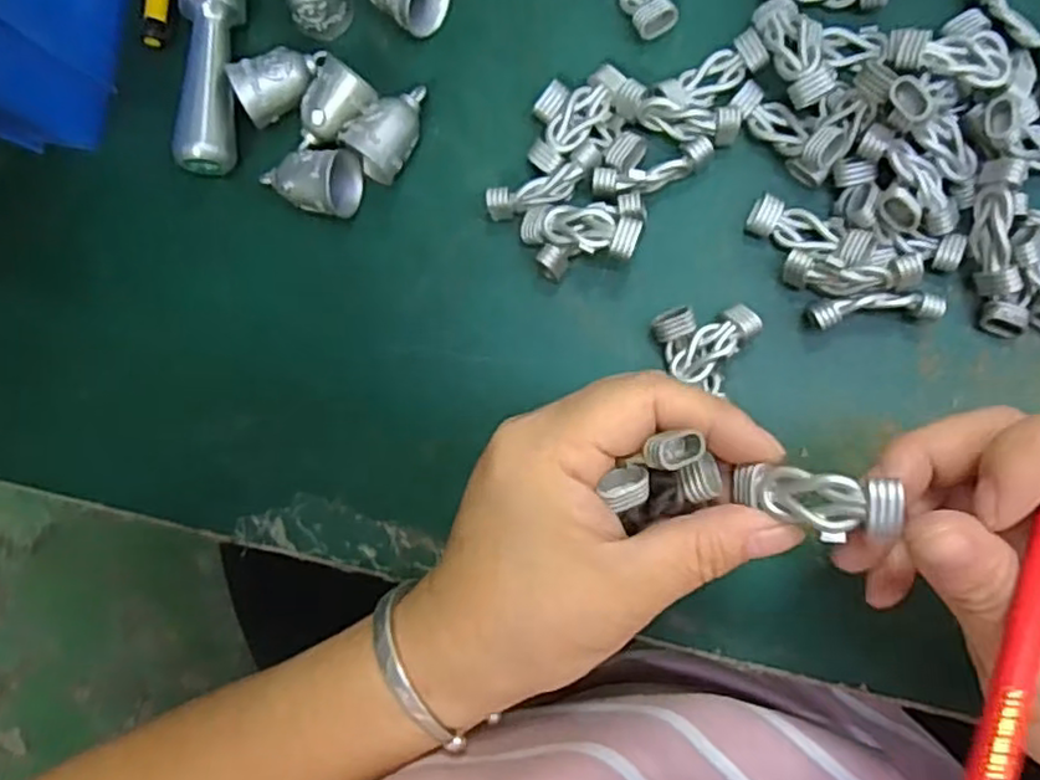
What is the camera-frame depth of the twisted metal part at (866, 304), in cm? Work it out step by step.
Edge pixels: (803, 315), (946, 303)
Physical size across the view ≈ 5.2 cm
Size in pixels = √((946 - 803)² + (315 - 303)²) = 144 px
Focal length ≈ 780 px
Depth = focal length × physical size / size in pixels = 780 × 5.2 / 144 = 28.2 cm
